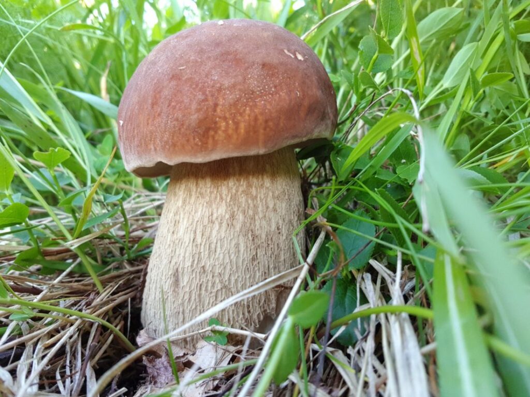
how long is the white mushroom stem at <224, 240> actually, not in the image

10.0 cm

Ignoring perspective, which is bigger, the brown mushroom cap at <222, 97> or the mushroom at <224, 162>?

The mushroom

What's the actual width across the white mushroom stem at <224, 240>?

6.6 cm

What would you say the width of the mushroom at <224, 162> is?

7.5 cm

